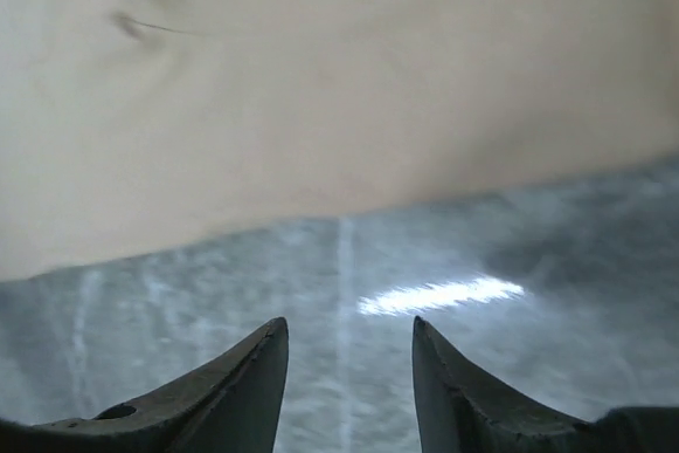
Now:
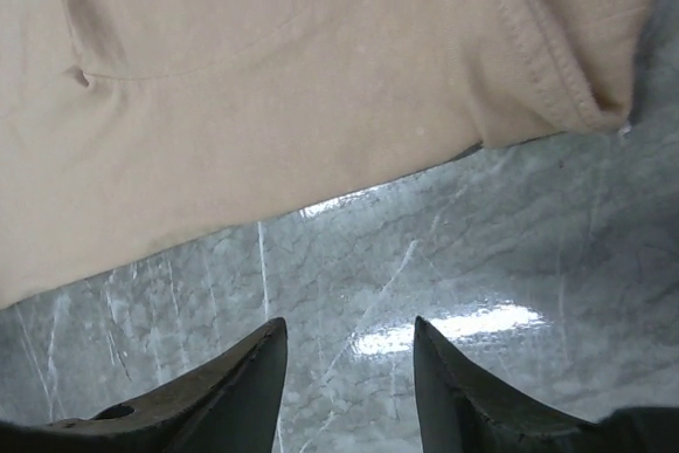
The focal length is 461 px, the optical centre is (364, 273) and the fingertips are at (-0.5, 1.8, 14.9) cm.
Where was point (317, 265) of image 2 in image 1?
[417, 272]
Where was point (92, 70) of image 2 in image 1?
[143, 19]
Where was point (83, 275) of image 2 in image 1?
[120, 255]
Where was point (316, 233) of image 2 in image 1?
[421, 236]
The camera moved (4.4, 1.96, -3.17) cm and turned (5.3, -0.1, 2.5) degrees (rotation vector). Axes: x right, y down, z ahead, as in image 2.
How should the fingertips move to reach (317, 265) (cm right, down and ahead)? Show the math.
In image 1: (417, 272)
Lens distortion: small
With the camera's turn undone = (417, 272) rotated by (-5.3, 0.1, -2.5) degrees = (419, 312)
Parallax in x = 419 - 317 = 102 px
Pixels from centre = 419 - 364 = 55 px
Depth = (focal length × move right - pixels from centre × move ahead) / parallax = (461 × 4.4 - 55 × (-3.17)) / 102 = (2028.4 - (-174.35)) / 102 = 2202.75 / 102 = 21.6 cm
Right of the camera = (x - centre x) × depth / focal length = (317 - 364) × 21.6 / 461 = -2.2 cm
Down from the camera = (y - centre y) × depth / focal length = (265 - 273) × 21.6 / 461 = -0.4 cm
Offset = (right, down, depth) - fingertips = (-2.2, -0.4, 21.6) - (-0.5, 1.8, 14.9) = (-1.7, -2.2, 6.7) cm
Is that point where the fingertips would close? no
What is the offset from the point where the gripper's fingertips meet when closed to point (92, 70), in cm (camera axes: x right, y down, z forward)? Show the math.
In image 1: (143, 19)
Lens distortion: small
With the camera's turn undone = (143, 19) rotated by (-5.3, 0.1, -2.5) degrees = (144, 81)
Parallax in x = 144 - 92 = 52 px
Pixels from centre = 144 - 364 = -220 px
Depth = (focal length × move right - pixels from centre × move ahead) / parallax = (461 × 4.4 - (-220) × (-3.17)) / 52 = (2028.4 - 697.4) / 52 = 1331 / 52 = 25.6 cm
Right of the camera ≈ -15.3 cm
Down from the camera ≈ -11.4 cm
Offset = (right, down, depth) - fingertips = (-15.3, -11.4, 25.6) - (-0.5, 1.8, 14.9) = (-14.8, -13.2, 10.7) cm
Is that point where the fingertips would close? no
